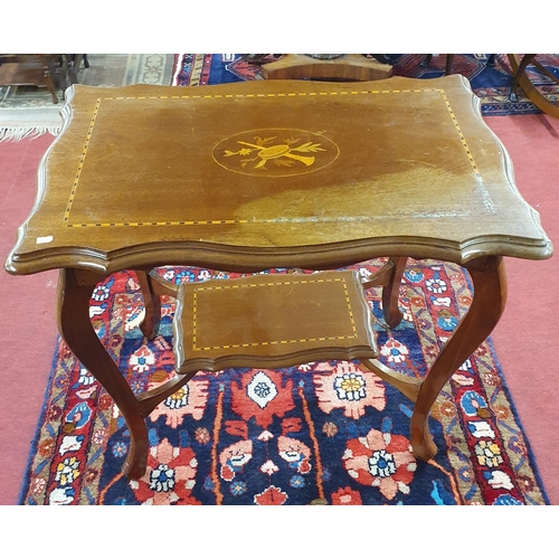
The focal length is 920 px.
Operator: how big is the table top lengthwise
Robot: about 76 centimeters
